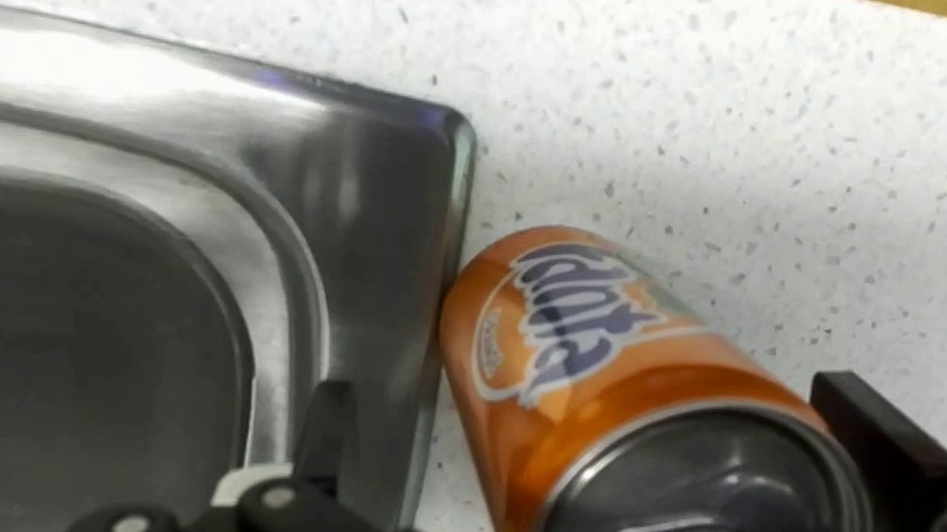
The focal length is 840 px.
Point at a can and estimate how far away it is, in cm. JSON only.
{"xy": [668, 476], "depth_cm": 12.4}
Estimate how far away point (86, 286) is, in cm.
30.6
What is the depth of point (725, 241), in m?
0.222
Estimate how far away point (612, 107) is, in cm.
20.7
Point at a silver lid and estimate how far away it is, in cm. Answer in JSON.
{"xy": [709, 502], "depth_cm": 12.5}
